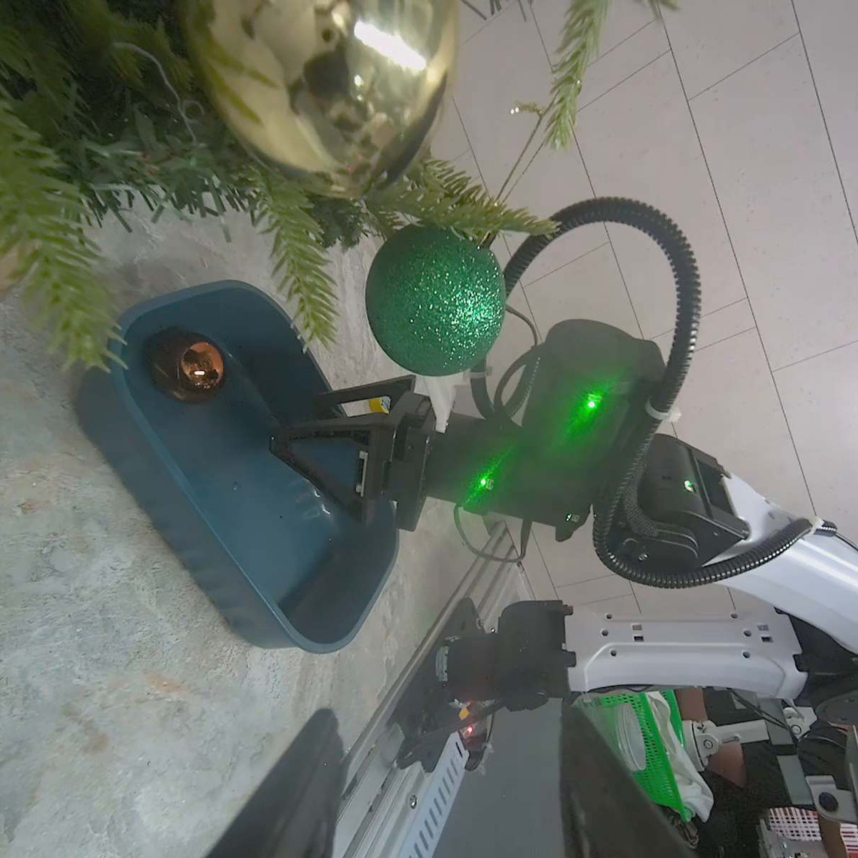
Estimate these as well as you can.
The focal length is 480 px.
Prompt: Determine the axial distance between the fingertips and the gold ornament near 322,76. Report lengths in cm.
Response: 5.3 cm from the fingertips.

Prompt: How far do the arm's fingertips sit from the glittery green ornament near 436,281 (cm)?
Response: roughly 13.3 cm

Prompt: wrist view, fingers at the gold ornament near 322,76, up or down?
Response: Direction: up.

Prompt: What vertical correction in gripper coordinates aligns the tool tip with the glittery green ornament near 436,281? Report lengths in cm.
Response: You'd move 6.1 cm up.

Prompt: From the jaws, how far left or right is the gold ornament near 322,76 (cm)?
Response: 2.6 cm left.

